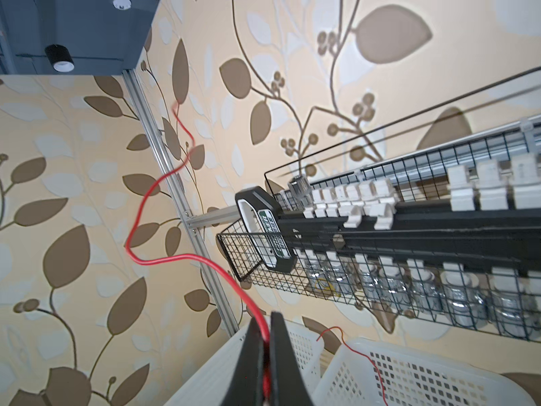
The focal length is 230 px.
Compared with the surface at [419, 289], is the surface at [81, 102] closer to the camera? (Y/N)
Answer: N
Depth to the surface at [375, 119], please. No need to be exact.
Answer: 321 millimetres
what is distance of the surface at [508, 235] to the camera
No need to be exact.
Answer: 138 millimetres
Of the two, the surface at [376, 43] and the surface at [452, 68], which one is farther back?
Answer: the surface at [376, 43]
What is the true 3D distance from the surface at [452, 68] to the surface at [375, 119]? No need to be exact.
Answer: 92 millimetres
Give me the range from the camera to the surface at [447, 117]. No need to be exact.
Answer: 269 millimetres
